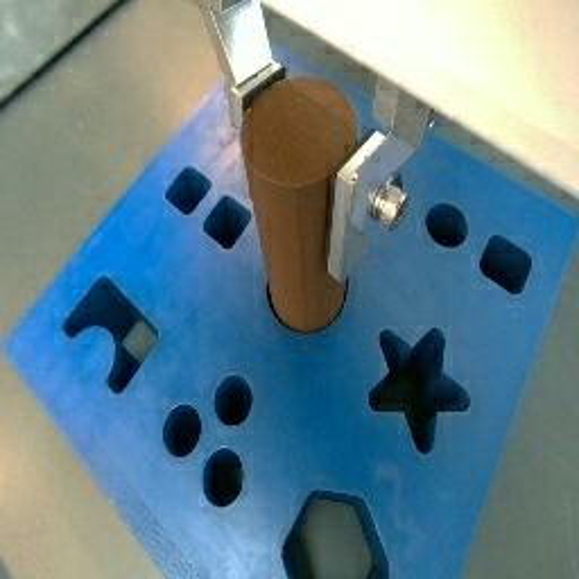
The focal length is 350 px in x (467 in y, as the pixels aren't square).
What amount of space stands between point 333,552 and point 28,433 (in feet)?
0.649

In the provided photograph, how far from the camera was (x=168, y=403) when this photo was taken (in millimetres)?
169

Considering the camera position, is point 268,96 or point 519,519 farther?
point 519,519

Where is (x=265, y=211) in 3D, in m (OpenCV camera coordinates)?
(-0.006, -0.021, 0.126)

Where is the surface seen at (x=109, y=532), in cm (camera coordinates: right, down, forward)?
(-10.0, 10.5, 20.1)

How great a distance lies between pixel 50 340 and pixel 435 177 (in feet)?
0.749

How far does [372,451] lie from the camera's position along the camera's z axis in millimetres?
155

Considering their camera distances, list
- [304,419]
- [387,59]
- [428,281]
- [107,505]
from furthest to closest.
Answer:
[107,505]
[428,281]
[304,419]
[387,59]

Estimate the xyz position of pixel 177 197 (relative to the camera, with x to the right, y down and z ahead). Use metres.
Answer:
(-0.069, -0.045, 0.229)

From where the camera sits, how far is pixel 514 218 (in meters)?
0.194

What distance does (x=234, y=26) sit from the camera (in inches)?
4.79

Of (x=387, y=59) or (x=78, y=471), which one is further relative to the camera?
(x=78, y=471)

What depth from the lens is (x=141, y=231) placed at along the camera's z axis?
0.210 m

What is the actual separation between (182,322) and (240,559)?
9.0 cm

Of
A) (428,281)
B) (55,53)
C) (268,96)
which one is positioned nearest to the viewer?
(268,96)

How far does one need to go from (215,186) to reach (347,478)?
145mm

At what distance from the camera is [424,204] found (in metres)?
0.202

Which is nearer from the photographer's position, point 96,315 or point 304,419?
point 304,419

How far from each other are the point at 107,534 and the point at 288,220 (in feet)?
0.585

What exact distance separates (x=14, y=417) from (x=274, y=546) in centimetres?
19.2

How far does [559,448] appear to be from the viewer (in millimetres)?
198

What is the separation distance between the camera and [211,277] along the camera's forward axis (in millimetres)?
196

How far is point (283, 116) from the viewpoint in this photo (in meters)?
0.122
